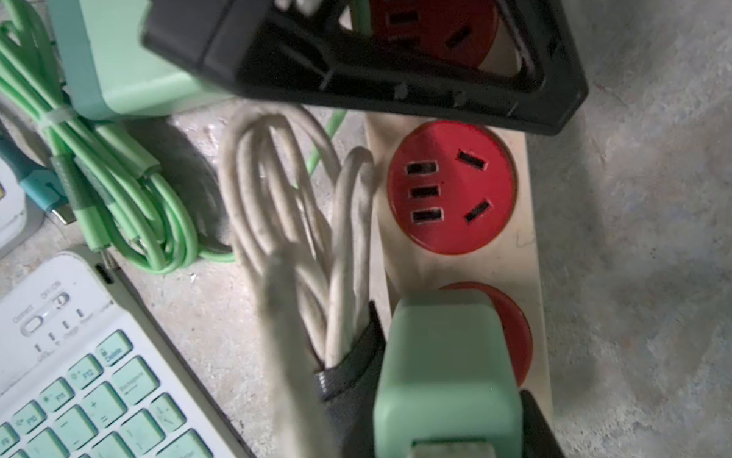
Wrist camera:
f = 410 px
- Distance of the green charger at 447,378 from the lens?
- 7.5 centimetres
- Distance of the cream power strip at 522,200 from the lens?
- 11.1 centimetres
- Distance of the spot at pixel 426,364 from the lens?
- 7.9 centimetres
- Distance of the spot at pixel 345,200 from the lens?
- 11.3 centimetres
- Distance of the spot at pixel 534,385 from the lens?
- 12.2 centimetres
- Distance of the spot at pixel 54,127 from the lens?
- 15.2 centimetres
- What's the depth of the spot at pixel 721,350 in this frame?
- 13.2 centimetres
